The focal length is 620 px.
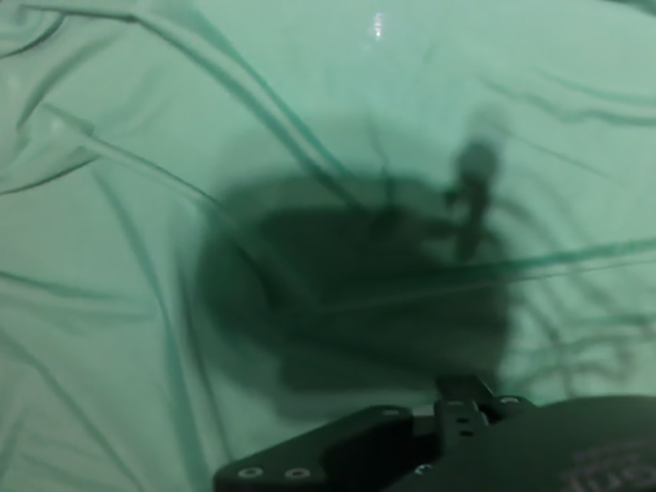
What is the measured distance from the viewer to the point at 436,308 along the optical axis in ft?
1.392

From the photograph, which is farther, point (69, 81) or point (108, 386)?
point (108, 386)

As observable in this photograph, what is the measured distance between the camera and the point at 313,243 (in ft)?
1.355

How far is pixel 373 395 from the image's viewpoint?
442 millimetres

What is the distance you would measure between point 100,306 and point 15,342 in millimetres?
64

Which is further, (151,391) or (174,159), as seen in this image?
(151,391)

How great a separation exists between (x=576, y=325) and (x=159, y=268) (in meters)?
0.289

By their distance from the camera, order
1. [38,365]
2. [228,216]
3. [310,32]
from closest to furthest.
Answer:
[310,32], [228,216], [38,365]

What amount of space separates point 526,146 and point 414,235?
0.093 meters

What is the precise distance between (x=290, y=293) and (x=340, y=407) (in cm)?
9.4

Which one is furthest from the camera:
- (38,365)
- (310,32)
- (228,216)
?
(38,365)

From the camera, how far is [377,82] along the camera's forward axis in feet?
1.274

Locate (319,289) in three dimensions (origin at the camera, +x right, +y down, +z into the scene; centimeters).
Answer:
(-0.6, 2.9, 42.1)

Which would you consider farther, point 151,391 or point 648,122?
point 151,391

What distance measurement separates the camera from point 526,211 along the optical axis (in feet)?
1.340

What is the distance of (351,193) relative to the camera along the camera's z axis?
405 mm

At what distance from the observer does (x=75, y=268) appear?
1.369 ft

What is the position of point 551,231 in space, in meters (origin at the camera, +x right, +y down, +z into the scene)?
(0.151, -0.010, 0.412)

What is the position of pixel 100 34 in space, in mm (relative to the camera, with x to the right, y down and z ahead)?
(-136, -127, 380)

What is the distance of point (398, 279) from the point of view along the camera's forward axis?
0.419m

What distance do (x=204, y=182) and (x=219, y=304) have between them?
8.3 cm

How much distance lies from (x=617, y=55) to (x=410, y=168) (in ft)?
0.481

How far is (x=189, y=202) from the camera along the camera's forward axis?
1.331ft
